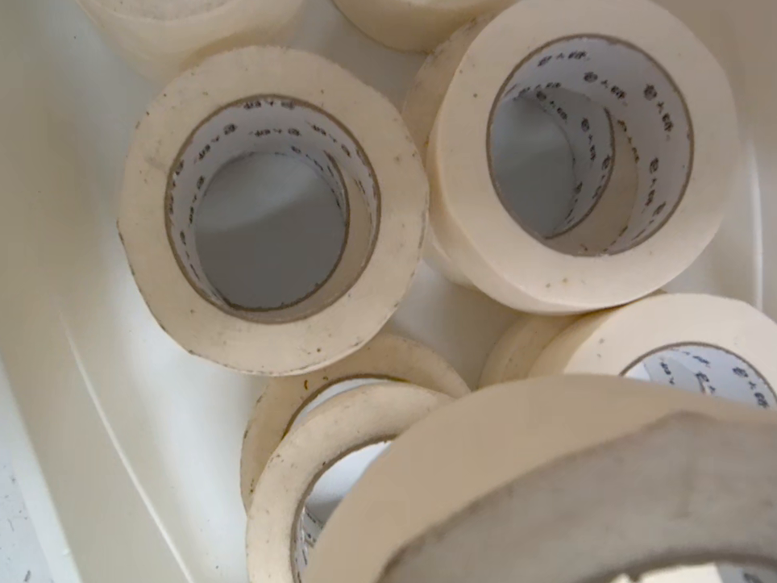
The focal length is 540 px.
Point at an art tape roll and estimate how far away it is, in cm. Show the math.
Pixel: (259, 101)
Opposite edges: (253, 372), (293, 51)
Span in the image = √((293 − 253)² + (372 − 51)²) = 323 px
Actual span ≈ 11.3 cm
Depth = focal length × actual span / span in the image = 540 × 11.3 / 323 = 18.9 cm
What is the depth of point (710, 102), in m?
0.207
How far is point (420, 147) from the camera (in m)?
0.233
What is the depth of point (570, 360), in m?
0.205
